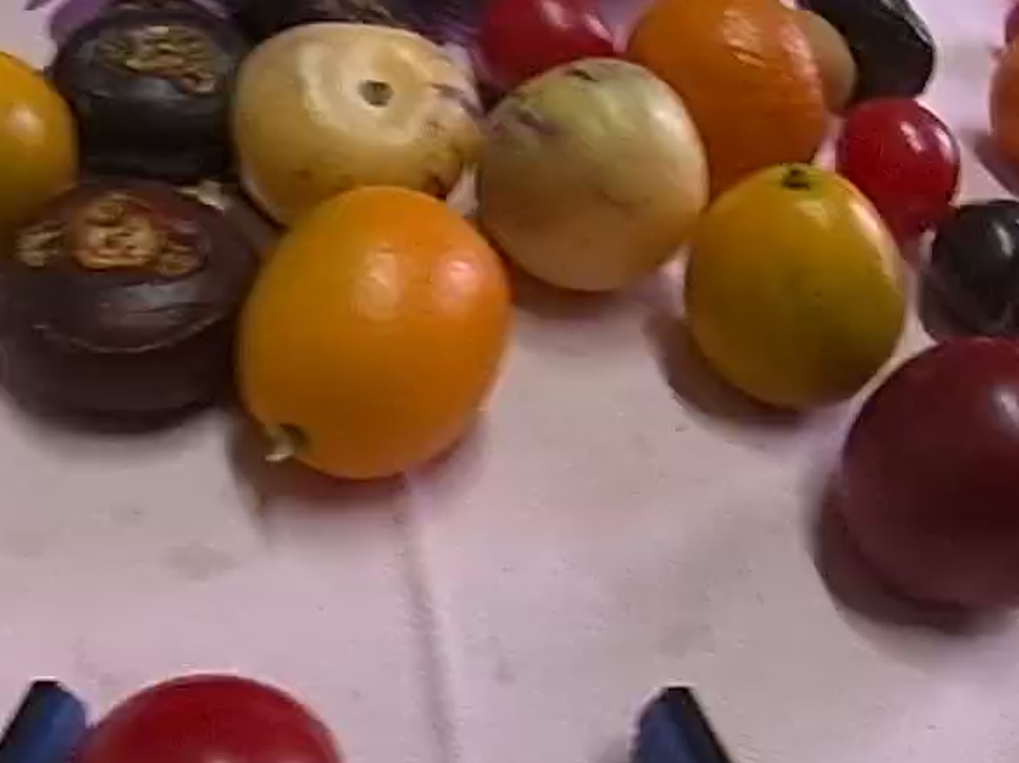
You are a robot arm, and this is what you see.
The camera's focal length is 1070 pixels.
Query: Suppose the orange at (381, 309) and the small red tomato at (535, 26) traded spots. Would the orange at (381, 309) then be nearer the camera than the small red tomato at (535, 26)?
Result: no
Query: Which way in the image should the orange at (381, 309) be dragged so it ends up nearer the small red tomato at (535, 26), left or right?
Result: right
Query: Taking error as where the robot ended minus where it should be, in image x increasing rightward: if it should be at the small red tomato at (535, 26) but ended at the orange at (381, 309), is the error positive or negative?
Result: negative
Query: Picture a shutter sliding up over the image from the bottom. Which gets covered first: the small red tomato at (535, 26) or the orange at (381, 309)?
Result: the orange
